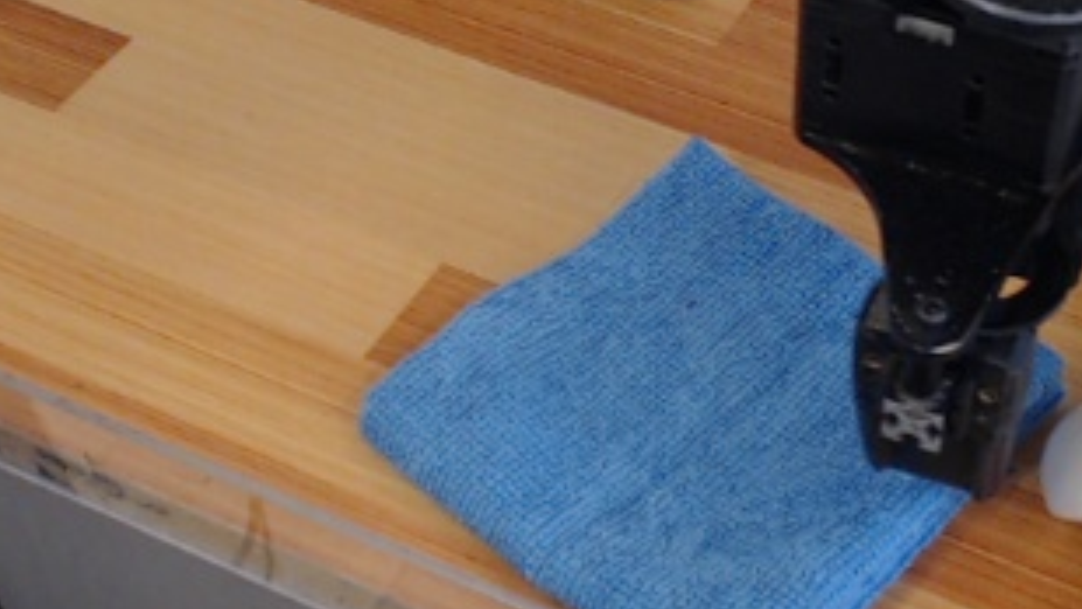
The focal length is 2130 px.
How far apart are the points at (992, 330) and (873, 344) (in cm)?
2.0
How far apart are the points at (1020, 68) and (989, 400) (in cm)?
5.8
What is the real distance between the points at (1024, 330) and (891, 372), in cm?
2.4
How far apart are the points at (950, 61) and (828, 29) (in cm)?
2.1
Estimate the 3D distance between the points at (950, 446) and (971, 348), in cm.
3.9
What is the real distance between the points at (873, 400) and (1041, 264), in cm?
7.4
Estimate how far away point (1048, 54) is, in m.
0.335
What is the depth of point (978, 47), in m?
0.339
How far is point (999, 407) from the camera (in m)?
0.359
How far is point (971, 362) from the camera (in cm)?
35.3
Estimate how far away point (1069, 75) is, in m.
0.338
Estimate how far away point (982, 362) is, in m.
0.352
